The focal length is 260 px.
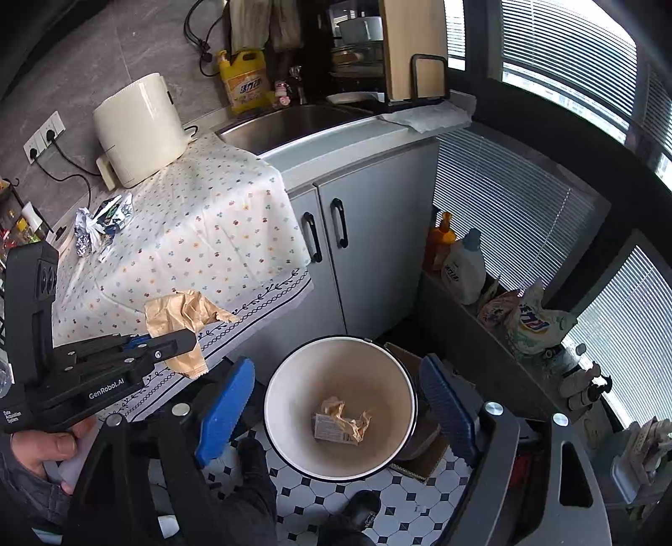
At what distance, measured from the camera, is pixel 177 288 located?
13.55 inches

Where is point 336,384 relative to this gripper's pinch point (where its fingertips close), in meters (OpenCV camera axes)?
(0.000, 0.176, 0.419)

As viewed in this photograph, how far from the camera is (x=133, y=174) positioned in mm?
436

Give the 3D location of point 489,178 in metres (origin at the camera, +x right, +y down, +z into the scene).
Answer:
(0.420, -0.301, 0.570)

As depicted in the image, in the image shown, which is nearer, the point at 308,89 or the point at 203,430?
the point at 203,430

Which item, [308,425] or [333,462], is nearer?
[333,462]

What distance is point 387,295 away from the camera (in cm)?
83.5

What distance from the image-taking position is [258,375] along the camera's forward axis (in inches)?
28.11

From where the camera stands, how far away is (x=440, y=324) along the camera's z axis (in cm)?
94.0

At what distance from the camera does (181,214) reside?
0.317m

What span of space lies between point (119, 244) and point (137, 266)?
98 millimetres

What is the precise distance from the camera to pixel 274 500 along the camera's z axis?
0.714 m

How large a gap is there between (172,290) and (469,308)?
0.814 m

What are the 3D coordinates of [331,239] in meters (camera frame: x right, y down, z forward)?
(-0.008, -0.099, 0.518)

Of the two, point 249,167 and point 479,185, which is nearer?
point 249,167

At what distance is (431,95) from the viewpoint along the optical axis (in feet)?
1.393

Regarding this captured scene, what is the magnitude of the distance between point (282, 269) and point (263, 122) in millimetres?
491

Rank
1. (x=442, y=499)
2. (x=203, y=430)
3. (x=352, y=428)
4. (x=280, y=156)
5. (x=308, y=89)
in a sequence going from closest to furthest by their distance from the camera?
1. (x=203, y=430)
2. (x=280, y=156)
3. (x=352, y=428)
4. (x=308, y=89)
5. (x=442, y=499)

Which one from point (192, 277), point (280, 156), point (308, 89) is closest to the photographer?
point (192, 277)

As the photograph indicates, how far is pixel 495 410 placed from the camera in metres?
0.071

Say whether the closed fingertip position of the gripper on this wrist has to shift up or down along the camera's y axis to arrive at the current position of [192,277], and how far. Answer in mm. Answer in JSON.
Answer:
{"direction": "up", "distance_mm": 52}

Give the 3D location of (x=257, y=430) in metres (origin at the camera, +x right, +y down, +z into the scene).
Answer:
(-0.339, 0.617, 0.963)

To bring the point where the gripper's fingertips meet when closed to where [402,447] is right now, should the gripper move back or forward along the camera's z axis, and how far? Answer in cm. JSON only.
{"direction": "forward", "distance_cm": 18.1}

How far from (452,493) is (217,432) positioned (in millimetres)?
1117

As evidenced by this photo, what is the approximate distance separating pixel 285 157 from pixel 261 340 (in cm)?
42.4

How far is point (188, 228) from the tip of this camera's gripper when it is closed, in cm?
29.4

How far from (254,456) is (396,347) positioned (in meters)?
0.735
